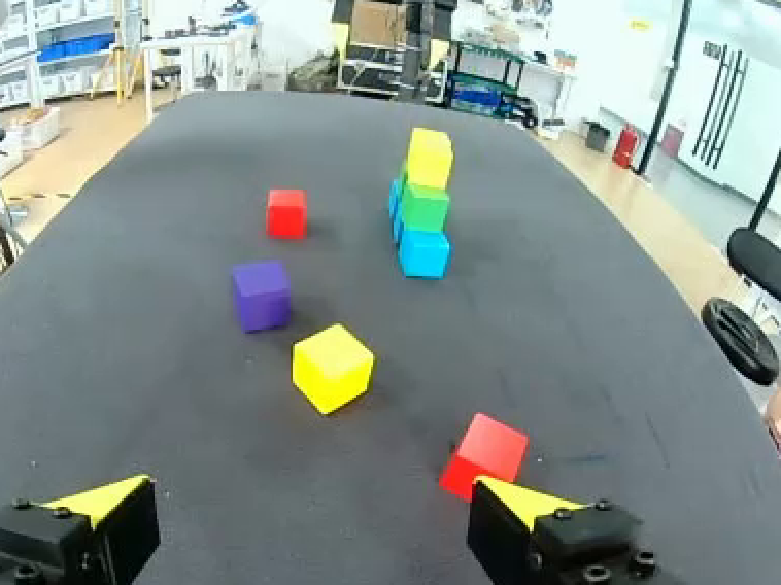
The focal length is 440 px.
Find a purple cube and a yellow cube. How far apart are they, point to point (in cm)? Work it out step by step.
Purple cube: at (262, 293), depth ~ 25.3 cm
Yellow cube: at (330, 361), depth ~ 21.7 cm
Gap across the image ~ 5.4 cm
Depth gap = 25.3 - 21.7 = 3.6 cm
Straight-line distance = sqrt(gap across the image**2 + depth gap**2) = sqrt(5.4**2 + 3.6**2) = 6.5 cm
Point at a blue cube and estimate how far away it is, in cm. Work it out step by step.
Position in the image: (423, 252)
Edge pixels: (398, 253), (450, 253)
Apparent span = 450 - 398 = 52 px
True span ~ 3.9 cm
Depth = focal length * true span / apparent span = 440 * 3.9 / 52 = 33.0 cm
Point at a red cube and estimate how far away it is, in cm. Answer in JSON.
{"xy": [491, 450], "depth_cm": 18.5}
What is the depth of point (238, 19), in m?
2.902
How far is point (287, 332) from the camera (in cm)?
27.3
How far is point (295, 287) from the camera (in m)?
0.308
